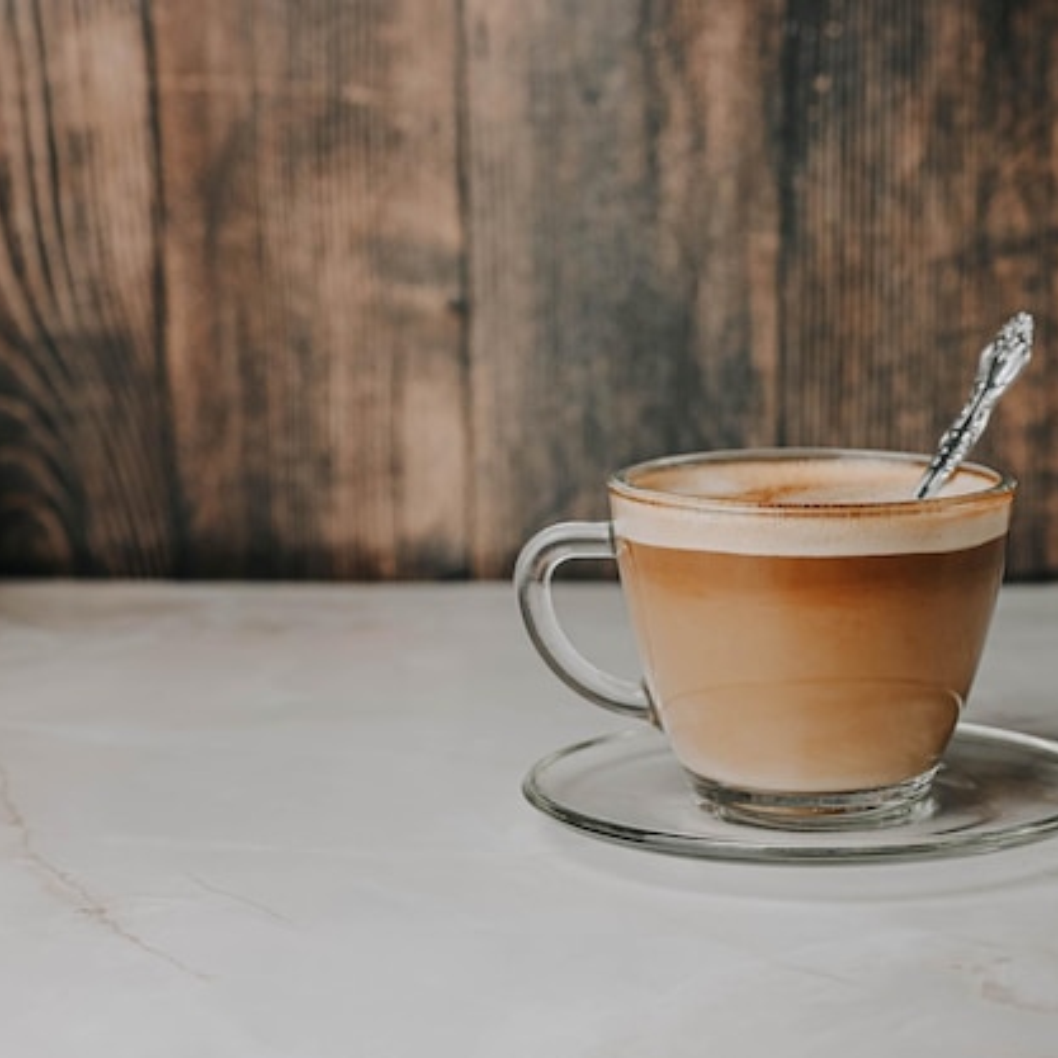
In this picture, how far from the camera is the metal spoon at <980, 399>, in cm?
approximately 76.0 cm
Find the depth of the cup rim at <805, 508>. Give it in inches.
approximately 27.4 in
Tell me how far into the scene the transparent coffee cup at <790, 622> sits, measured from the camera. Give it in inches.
approximately 27.6 in
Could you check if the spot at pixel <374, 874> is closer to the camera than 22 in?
no
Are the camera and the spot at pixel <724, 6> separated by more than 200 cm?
no
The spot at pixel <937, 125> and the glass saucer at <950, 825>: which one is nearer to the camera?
the glass saucer at <950, 825>
